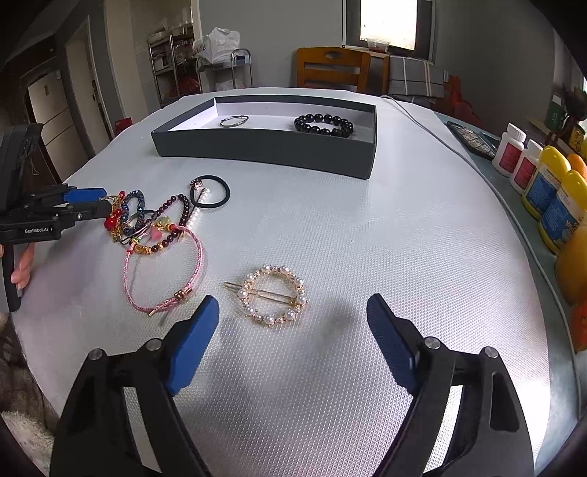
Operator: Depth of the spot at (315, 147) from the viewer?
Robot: About 205 mm.
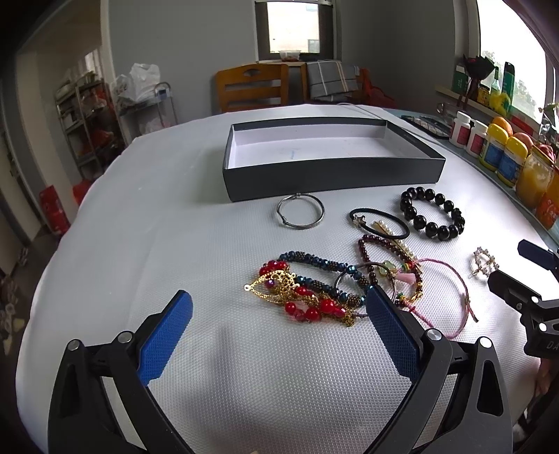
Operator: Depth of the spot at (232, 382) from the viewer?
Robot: About 105 mm.
